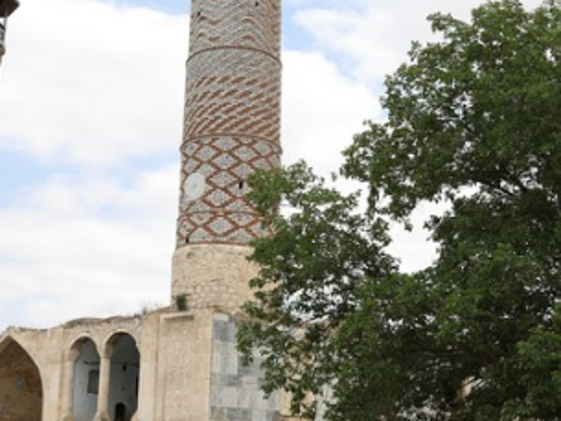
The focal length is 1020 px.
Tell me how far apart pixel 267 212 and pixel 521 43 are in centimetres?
435

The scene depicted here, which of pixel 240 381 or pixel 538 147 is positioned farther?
pixel 240 381

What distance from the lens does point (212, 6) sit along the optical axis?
24.1m

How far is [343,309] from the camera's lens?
44.9 feet

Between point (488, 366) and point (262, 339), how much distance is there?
3.52m

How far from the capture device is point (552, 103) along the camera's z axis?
39.3 feet

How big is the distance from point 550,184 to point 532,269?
1.76 m

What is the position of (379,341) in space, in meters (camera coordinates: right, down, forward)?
(1.18, 1.54, 12.15)

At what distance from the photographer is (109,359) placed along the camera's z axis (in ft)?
75.7

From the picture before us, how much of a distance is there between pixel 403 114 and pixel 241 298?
9.24 metres

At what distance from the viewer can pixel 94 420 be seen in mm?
23067

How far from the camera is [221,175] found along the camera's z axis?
897 inches

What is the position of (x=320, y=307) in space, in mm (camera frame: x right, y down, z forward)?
(547, 1312, 13852)

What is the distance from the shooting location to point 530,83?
12.2 metres

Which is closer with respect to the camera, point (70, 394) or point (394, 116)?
point (394, 116)

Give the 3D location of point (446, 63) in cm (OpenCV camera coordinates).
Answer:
(226, -201, 1388)

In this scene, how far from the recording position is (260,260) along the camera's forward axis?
46.3 feet

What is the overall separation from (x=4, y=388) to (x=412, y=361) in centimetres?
1698

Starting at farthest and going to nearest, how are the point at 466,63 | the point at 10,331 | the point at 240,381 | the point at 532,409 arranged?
the point at 10,331, the point at 240,381, the point at 466,63, the point at 532,409

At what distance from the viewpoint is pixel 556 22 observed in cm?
1343

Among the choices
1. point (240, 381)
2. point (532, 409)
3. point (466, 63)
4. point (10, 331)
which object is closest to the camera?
point (532, 409)

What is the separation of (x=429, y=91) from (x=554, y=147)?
2.31 meters

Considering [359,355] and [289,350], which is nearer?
[359,355]
